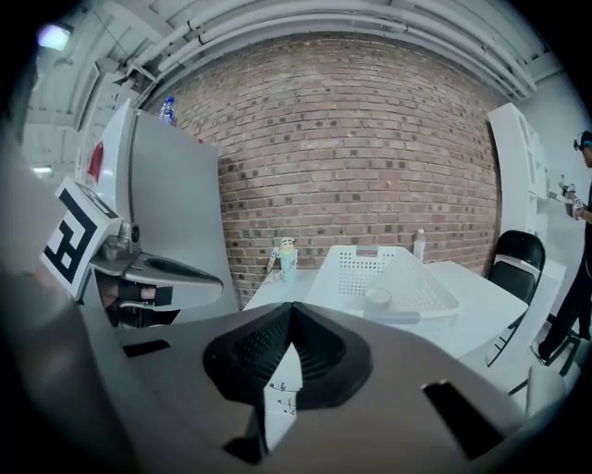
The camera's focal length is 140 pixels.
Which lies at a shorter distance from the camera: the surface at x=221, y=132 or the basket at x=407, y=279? basket at x=407, y=279
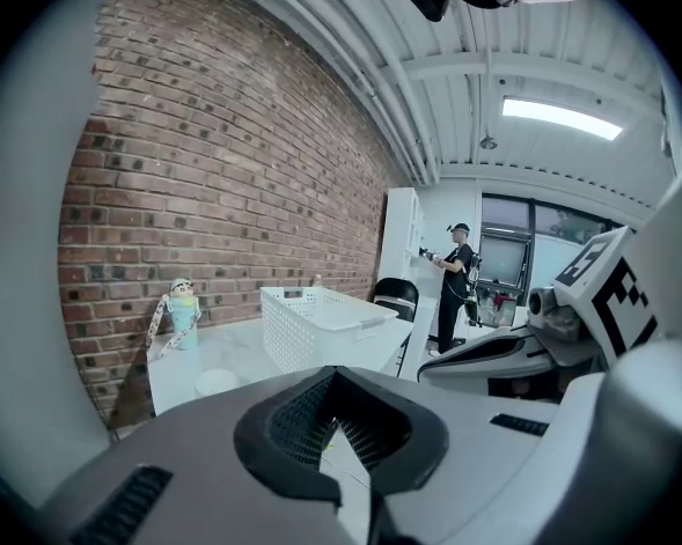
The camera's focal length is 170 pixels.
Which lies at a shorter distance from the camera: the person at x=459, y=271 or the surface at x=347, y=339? surface at x=347, y=339
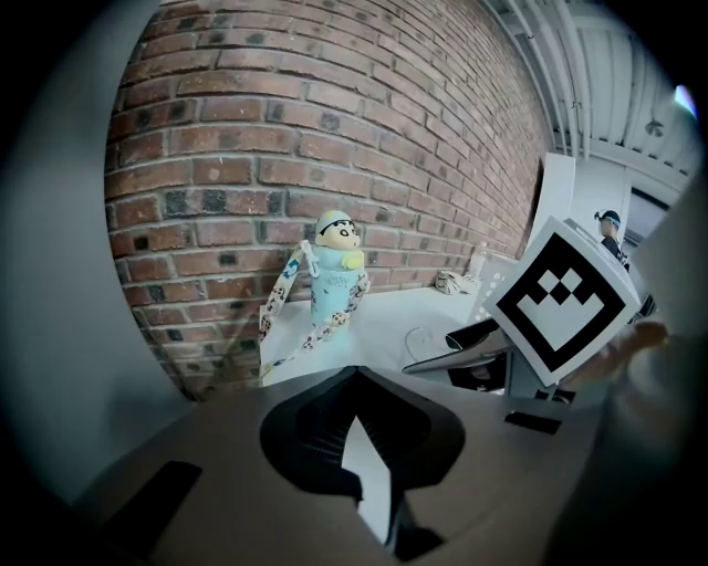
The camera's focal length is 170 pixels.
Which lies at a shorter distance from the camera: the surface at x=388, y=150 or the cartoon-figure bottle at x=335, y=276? cartoon-figure bottle at x=335, y=276
